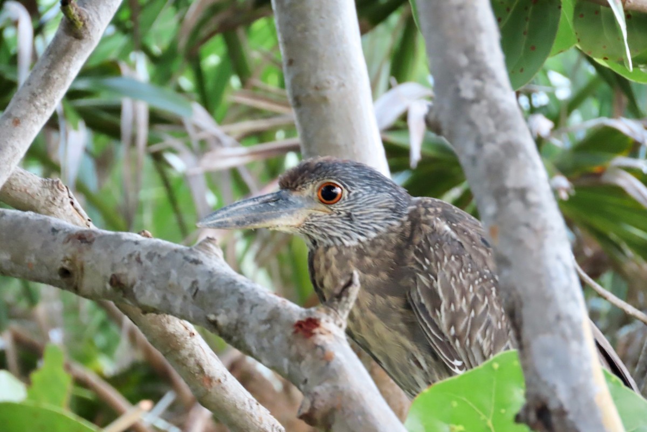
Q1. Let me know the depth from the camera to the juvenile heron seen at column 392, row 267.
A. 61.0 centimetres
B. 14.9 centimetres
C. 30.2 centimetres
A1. A

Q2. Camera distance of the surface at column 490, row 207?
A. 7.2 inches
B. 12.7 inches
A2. B

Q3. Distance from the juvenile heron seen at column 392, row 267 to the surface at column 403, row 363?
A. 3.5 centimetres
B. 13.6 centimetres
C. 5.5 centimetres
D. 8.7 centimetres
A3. C

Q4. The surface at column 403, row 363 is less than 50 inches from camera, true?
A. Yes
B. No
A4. A

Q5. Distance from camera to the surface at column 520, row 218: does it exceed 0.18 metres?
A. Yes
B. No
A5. A

